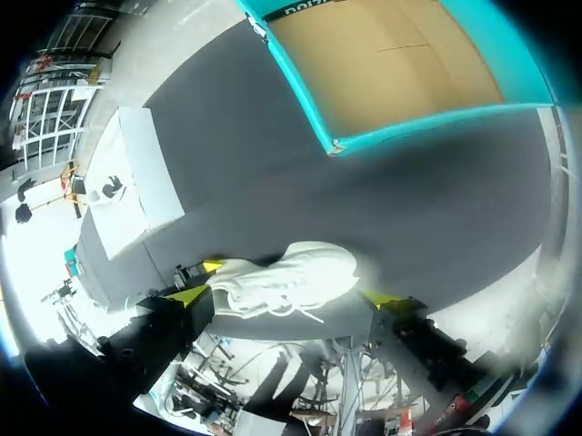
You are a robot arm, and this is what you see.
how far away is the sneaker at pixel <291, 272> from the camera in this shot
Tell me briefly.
Close to 0.263 m.
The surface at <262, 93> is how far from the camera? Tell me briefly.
It's roughly 0.258 m from the lens.
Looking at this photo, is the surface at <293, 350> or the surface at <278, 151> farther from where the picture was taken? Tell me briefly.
That's the surface at <293, 350>.
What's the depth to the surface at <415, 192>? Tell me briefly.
Somewhere near 0.241 m.
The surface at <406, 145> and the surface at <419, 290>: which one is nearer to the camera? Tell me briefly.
Going with the surface at <406, 145>.
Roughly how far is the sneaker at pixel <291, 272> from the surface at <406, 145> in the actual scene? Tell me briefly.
Straight line: 0.251 m.
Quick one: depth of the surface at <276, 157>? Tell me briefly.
I'd estimate 0.287 m.
